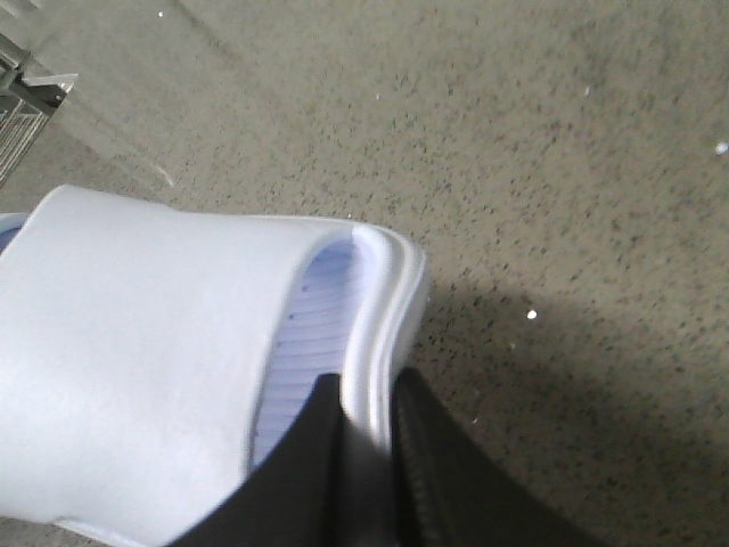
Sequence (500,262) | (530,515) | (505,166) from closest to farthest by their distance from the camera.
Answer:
(530,515)
(500,262)
(505,166)

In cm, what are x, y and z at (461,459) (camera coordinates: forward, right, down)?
(7.9, 1.3, 2.8)

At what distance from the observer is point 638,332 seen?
0.219 meters

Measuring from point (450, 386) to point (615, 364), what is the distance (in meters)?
0.069

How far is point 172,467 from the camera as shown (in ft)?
0.399

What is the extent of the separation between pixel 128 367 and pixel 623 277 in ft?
0.629

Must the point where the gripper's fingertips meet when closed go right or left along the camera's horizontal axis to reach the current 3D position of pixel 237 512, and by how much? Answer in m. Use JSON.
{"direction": "left", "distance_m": 0.017}

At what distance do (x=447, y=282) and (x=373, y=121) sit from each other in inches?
5.68

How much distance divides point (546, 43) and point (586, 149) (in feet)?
0.278

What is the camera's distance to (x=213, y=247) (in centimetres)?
15.0

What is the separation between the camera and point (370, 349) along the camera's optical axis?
0.332 ft

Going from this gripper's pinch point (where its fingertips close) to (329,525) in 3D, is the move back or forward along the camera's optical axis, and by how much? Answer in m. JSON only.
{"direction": "back", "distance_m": 0.039}

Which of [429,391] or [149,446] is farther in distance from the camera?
[149,446]

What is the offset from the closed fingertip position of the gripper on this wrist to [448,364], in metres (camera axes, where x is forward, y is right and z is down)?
(0.139, 0.036, 0.015)

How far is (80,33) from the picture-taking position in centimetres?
83.7

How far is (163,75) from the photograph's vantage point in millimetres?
595

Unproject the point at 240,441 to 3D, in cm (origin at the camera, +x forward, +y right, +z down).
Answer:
(12.0, -2.7, 3.8)

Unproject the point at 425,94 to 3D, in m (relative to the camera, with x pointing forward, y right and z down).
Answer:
(0.356, 0.036, -0.107)

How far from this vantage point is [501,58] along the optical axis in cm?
33.4

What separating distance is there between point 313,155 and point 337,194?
0.050 metres

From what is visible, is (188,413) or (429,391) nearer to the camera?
(429,391)

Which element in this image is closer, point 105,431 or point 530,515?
point 530,515

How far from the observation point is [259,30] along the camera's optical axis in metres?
0.525

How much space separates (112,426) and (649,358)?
18.5cm

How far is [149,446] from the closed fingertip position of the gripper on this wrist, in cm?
5.0

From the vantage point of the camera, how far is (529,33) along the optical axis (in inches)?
13.07

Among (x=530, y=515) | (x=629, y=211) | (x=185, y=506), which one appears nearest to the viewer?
(x=530, y=515)
